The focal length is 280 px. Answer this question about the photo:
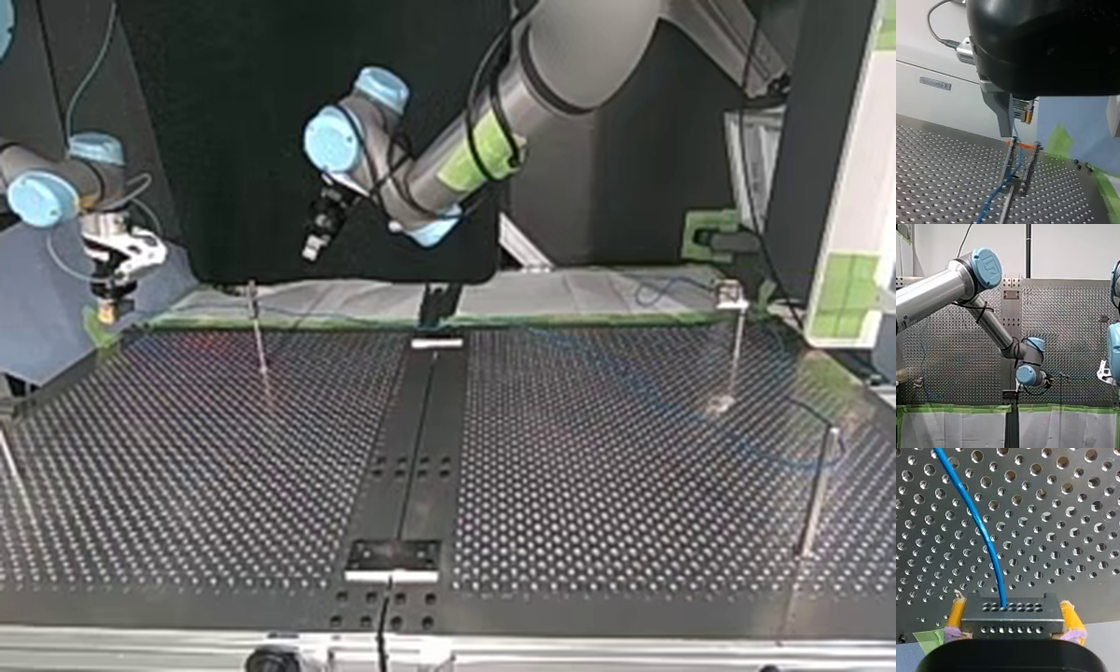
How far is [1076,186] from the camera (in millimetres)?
587

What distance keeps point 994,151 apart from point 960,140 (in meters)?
0.080

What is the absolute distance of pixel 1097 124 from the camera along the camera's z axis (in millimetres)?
999

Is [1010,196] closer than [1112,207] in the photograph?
Yes

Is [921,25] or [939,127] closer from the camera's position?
[939,127]

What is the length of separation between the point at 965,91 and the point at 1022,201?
73.5 centimetres

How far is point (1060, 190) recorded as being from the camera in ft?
1.822

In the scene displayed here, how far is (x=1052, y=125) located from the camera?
39.15 inches

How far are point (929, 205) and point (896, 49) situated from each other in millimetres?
921

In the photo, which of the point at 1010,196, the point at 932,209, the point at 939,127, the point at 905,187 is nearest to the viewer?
the point at 1010,196

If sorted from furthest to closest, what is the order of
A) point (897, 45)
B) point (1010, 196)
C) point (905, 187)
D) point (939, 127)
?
point (897, 45), point (939, 127), point (905, 187), point (1010, 196)

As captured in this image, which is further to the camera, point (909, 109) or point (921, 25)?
point (921, 25)

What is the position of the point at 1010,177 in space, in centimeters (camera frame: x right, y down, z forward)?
(0.2, 6.9, 29.8)

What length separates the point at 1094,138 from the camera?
0.951 m

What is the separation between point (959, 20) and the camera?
1308 millimetres

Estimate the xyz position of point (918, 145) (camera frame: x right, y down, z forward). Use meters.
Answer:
(-0.175, 0.067, 0.579)

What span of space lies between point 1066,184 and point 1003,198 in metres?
0.166

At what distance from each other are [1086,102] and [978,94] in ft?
1.400

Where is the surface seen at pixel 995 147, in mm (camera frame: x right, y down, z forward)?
(-29, 83, 672)

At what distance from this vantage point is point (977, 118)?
3.857 ft

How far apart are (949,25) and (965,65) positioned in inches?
8.69

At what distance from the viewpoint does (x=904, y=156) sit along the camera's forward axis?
531 millimetres

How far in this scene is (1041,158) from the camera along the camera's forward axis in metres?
0.679
